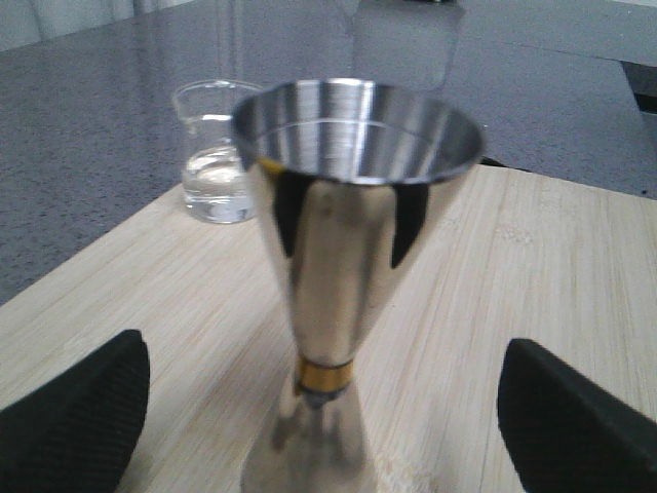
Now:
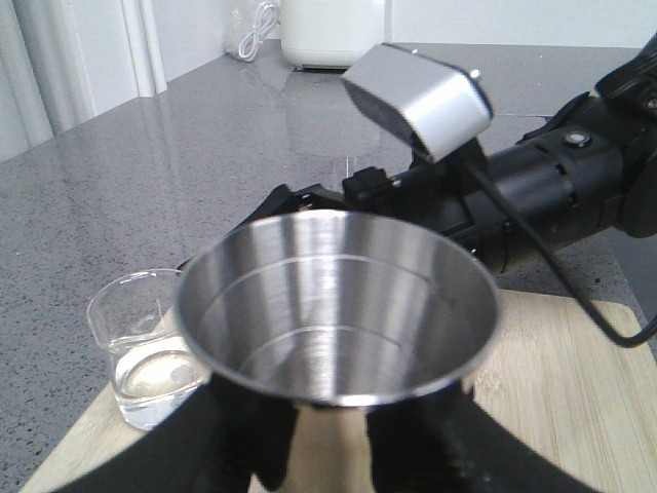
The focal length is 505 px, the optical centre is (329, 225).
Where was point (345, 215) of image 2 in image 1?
moved
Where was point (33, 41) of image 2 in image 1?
out of view
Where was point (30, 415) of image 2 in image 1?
[102, 206]
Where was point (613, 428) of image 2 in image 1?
[633, 284]
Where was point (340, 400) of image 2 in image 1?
moved
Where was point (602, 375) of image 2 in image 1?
[631, 248]
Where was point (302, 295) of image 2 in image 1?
moved
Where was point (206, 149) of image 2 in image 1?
[275, 44]
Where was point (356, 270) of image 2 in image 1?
moved
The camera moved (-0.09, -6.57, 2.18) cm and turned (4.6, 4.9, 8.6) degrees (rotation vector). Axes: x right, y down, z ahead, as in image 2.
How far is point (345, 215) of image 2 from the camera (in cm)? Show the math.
Same point in image 1: it moved, so can't triangulate
Estimated depth ≈ 9.2 cm
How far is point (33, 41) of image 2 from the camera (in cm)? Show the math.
Same point in image 1: out of view, so can't triangulate
Estimated depth ≈ 63.8 cm
